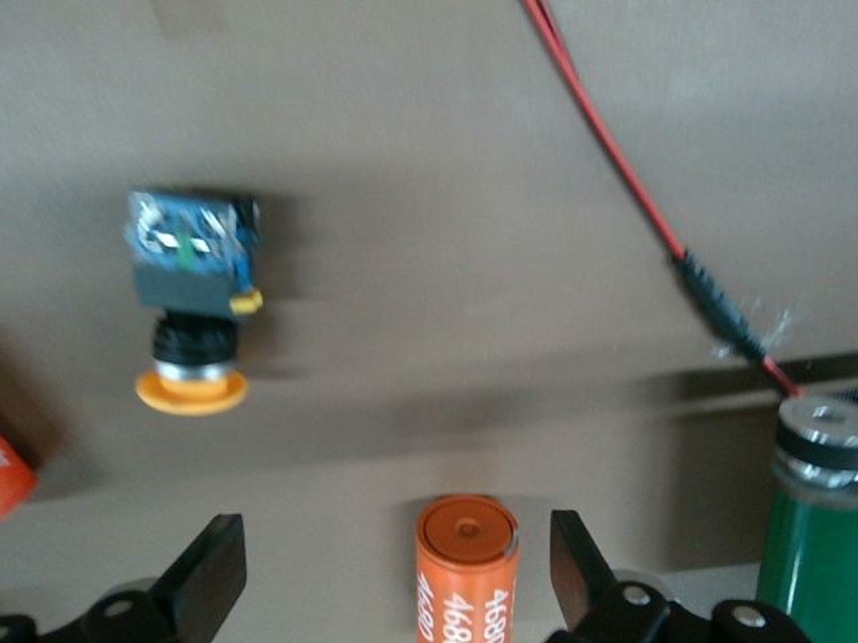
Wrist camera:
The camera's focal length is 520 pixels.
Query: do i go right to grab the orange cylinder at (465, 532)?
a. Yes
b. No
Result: a.
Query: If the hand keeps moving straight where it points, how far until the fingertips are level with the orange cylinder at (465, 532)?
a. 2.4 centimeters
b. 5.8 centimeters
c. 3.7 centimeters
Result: b.
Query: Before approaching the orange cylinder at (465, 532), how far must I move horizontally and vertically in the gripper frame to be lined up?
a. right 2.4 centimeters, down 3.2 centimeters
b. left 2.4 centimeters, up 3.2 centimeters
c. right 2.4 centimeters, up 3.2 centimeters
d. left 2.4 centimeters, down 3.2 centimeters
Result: a.
